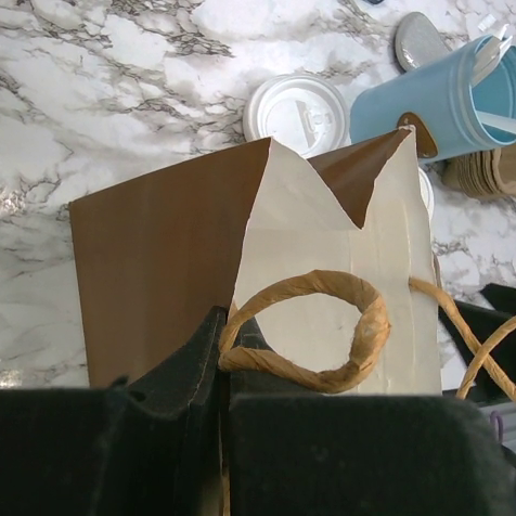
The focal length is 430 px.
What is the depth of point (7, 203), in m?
0.339
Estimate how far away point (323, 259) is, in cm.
17.5
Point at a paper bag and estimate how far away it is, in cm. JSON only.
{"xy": [193, 235], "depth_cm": 18.8}
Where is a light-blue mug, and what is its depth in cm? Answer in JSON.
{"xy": [436, 92], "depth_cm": 40.7}
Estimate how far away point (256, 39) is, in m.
0.448
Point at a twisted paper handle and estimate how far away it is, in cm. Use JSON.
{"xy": [371, 333], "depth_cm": 7.7}
